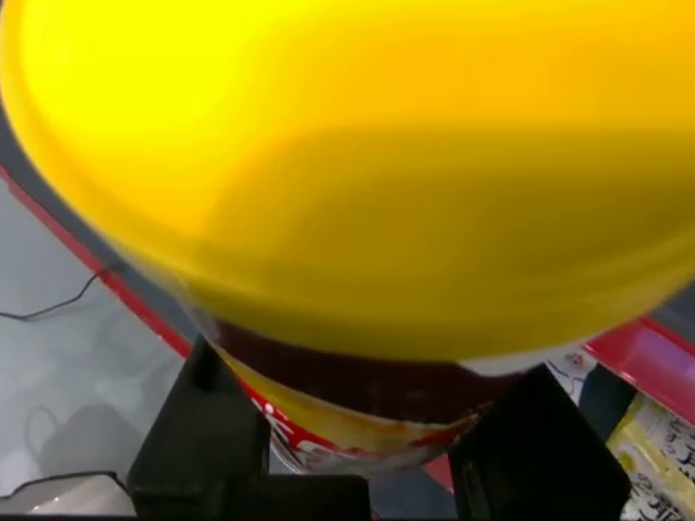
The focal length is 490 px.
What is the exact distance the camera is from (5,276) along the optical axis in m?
1.250

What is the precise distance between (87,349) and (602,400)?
3.616 ft

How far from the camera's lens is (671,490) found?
2.145 feet

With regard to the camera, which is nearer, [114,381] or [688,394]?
[688,394]

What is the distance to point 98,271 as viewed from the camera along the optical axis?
47.21 inches

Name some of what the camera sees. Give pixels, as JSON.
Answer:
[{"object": "yellow lid", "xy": [385, 144]}]

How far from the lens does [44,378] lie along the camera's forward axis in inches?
45.12

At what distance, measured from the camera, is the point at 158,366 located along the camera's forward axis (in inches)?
46.47

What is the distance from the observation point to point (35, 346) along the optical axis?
1.178 meters

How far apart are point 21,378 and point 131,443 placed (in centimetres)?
32.7

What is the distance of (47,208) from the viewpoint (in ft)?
4.075

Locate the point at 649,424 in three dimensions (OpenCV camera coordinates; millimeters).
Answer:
(404, 221, 698)

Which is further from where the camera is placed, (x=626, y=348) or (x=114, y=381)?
(x=114, y=381)

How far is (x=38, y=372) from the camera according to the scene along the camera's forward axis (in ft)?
3.775

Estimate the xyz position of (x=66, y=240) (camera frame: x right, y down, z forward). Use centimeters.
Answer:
(-73.1, -5.2, 124.0)

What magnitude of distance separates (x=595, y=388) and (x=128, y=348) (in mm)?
1008

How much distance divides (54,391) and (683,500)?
3.992 ft
